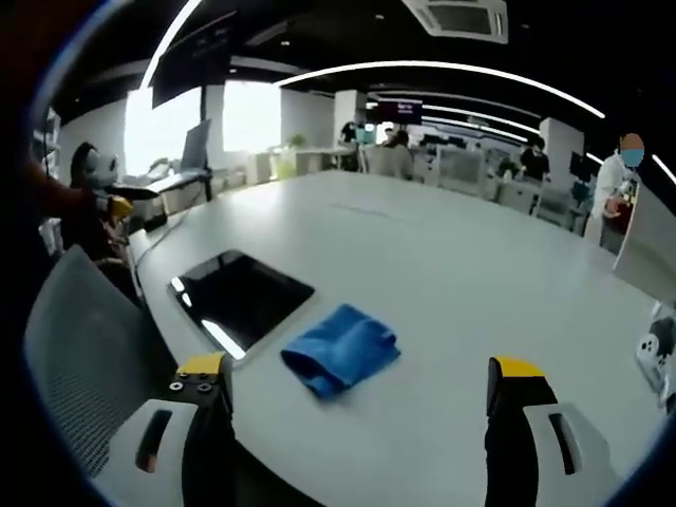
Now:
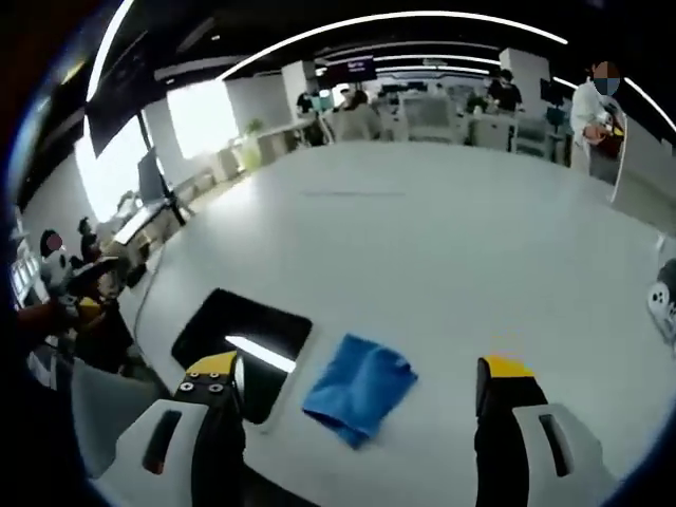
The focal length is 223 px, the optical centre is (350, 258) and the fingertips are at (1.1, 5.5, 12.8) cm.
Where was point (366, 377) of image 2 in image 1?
[351, 339]
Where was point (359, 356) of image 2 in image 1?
[350, 322]
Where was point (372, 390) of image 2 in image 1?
[354, 351]
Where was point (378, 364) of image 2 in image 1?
[366, 332]
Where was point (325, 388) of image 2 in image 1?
[312, 338]
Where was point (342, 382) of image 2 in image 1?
[328, 339]
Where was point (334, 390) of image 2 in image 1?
[319, 341]
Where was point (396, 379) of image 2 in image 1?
[379, 350]
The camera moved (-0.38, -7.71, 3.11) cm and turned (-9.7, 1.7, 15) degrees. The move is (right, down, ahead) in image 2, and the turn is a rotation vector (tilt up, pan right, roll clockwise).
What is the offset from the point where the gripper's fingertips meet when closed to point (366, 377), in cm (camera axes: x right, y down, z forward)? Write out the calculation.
In image 1: (351, 339)
Lens distortion: too large to triangulate
Depth ≈ 19.9 cm
Right of the camera ≈ 1.6 cm
Down from the camera ≈ 11.9 cm
From the fingertips = (right, down, depth) - fingertips = (1.6, 11.9, 19.9) - (1.1, 5.5, 12.8) = (0.5, 6.4, 7.1) cm
Between the fingers? no
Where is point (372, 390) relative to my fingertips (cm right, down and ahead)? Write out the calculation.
In image 1: (354, 351)
Lens distortion: too large to triangulate
Depth ≈ 18.8 cm
Right of the camera ≈ 2.1 cm
Down from the camera ≈ 12.7 cm
From the fingertips = (right, down, depth) - fingertips = (2.1, 12.7, 18.8) - (1.1, 5.5, 12.8) = (1.0, 7.2, 6.0) cm
Between the fingers? no
